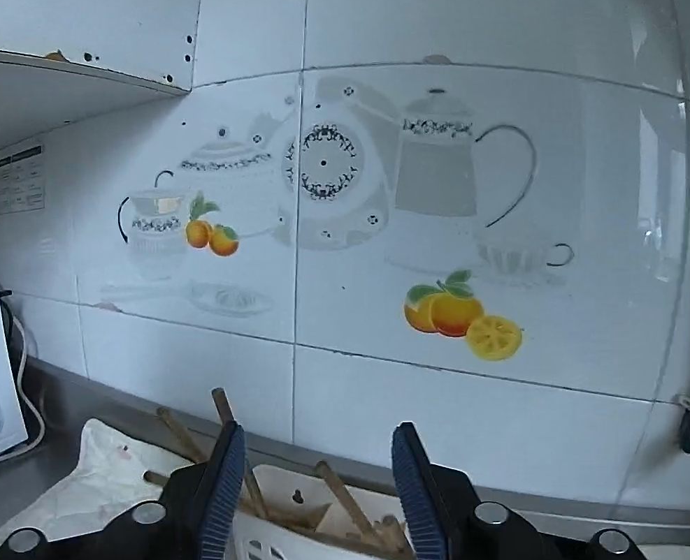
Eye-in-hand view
- Which would the camera see as farther away: point [211, 366] or point [126, 79]?
- Point [211, 366].
- i need the depth for point [493, 389]
(in mm)
- Point [493, 389] sits about 335 millimetres away.
- Does point [17, 381] or point [332, 143] sit farther from the camera?
- Point [17, 381] is the farther one.
- Say the depth of point [203, 133]. (in mm)
- Estimated at 392 millimetres.
